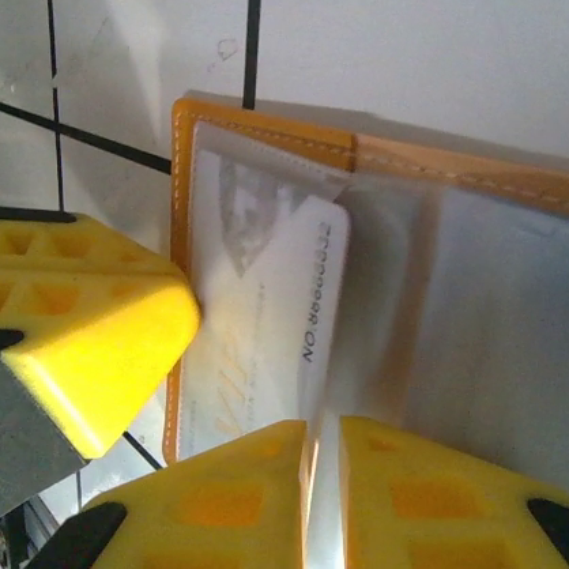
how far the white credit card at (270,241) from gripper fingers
38 mm
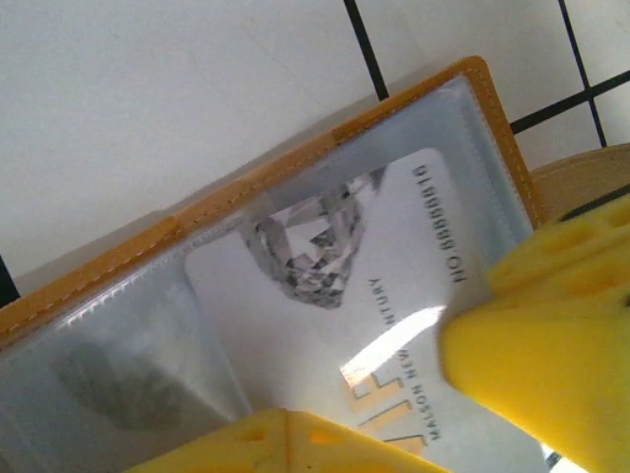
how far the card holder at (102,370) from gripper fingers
36 mm
